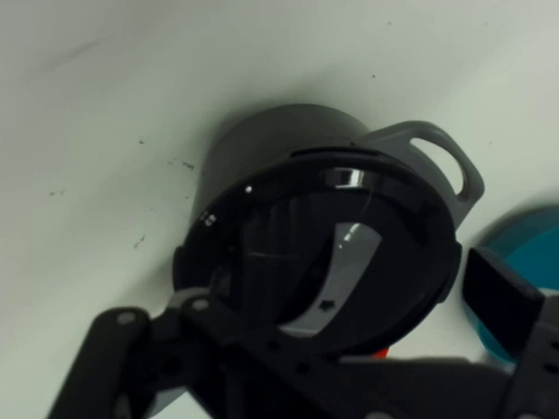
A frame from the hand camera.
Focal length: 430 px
Please report the distance between the lens and the spot at pixel (457, 20). No need to be exact. Spell it out.
Answer:
two hundred twenty-six millimetres
The spot at pixel (341, 177) vs the spot at pixel (158, 83): is the first one farther from the camera? Return a boolean.
Answer:
false
Of the spot at pixel (471, 372) and the spot at pixel (347, 270), which lies nearer to the camera?
Answer:
the spot at pixel (471, 372)
How far off is the spot at pixel (61, 73) from whoever took this picture? No need to be exact. Spell it out.
Answer:
two hundred thirteen millimetres
So how far away from us is the spot at pixel (29, 206) in this picture? No need to be exact. Spell it out.
Answer:
two hundred forty millimetres
